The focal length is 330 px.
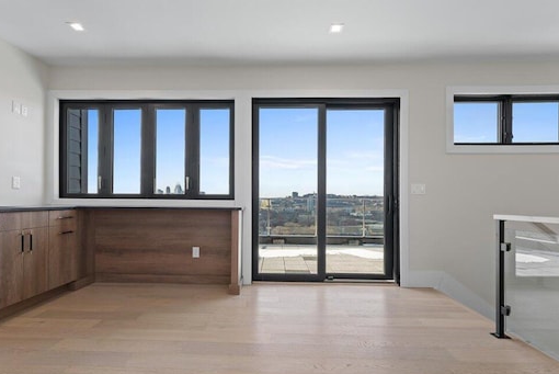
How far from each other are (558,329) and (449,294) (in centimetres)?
179

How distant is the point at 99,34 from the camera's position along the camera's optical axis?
327 centimetres

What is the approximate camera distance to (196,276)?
389 centimetres

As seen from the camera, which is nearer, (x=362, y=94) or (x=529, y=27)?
(x=529, y=27)

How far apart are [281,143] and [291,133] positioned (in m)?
0.17

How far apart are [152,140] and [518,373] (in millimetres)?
3989

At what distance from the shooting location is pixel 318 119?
4.13 m

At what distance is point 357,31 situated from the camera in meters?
3.25

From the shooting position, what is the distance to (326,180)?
4.09m

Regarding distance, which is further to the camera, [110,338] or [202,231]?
[202,231]

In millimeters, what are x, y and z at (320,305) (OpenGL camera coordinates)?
(386, -1122, -3120)

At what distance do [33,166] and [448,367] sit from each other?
441 centimetres

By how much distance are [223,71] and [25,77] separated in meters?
2.16

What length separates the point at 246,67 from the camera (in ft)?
13.2

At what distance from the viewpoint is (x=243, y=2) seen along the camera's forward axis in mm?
2771

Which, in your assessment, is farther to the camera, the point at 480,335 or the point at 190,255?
the point at 190,255

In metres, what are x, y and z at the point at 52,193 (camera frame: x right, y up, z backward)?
(-2.76, -0.08, -3.95)

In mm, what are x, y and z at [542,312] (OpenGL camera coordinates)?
(1741, -833, -2236)

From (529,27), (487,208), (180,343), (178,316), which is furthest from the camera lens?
(487,208)

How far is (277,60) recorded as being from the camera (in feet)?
12.8

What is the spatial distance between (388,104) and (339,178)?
1.09 metres

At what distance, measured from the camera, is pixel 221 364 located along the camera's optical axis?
6.28ft

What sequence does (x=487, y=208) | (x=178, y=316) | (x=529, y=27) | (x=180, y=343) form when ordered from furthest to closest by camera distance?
1. (x=487, y=208)
2. (x=529, y=27)
3. (x=178, y=316)
4. (x=180, y=343)
